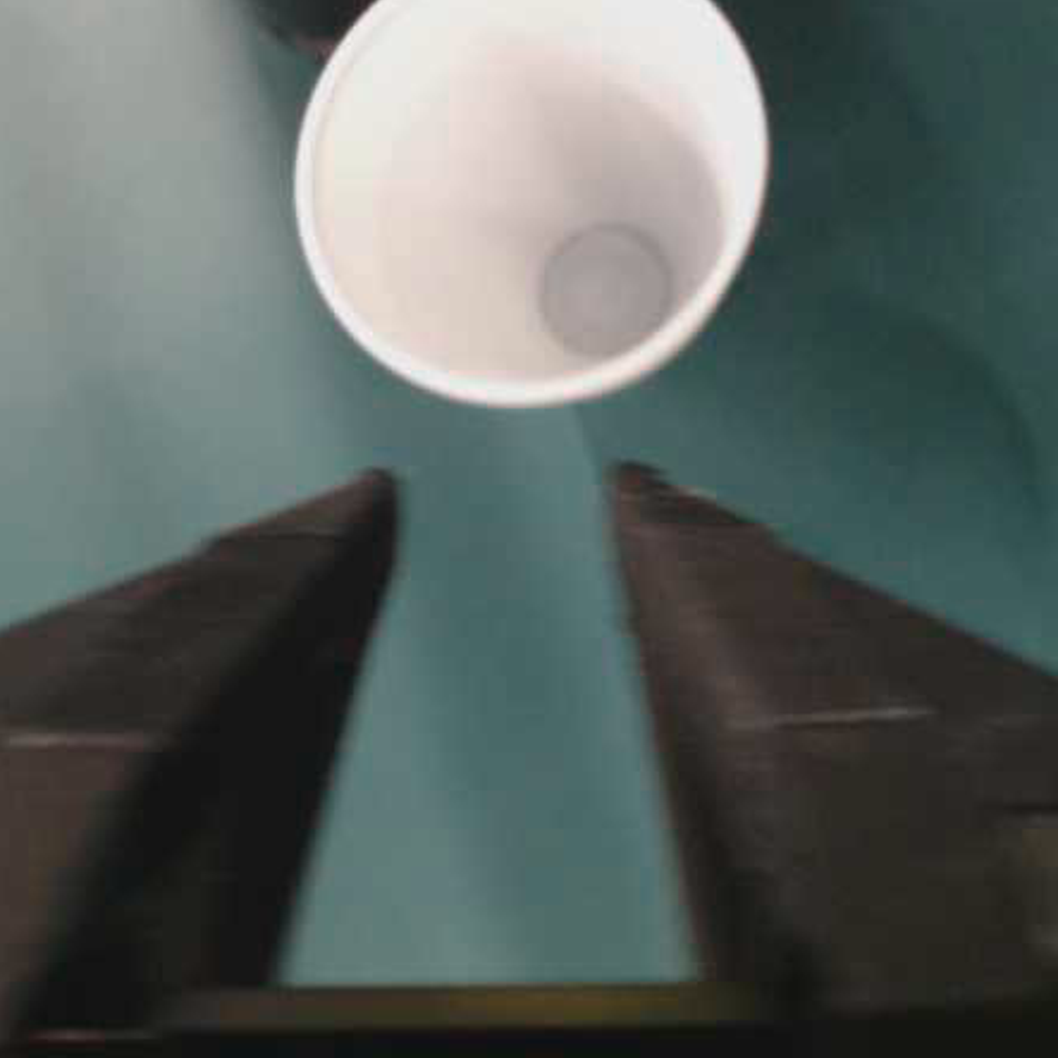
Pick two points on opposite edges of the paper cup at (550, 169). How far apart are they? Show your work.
Real span ≈ 8.0 cm
Edge pixels: (294, 169), (767, 169)
Span in the image = 767 − 294 = 473 px
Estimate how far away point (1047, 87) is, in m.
0.316
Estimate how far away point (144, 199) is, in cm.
35.1
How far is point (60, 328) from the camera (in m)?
0.351
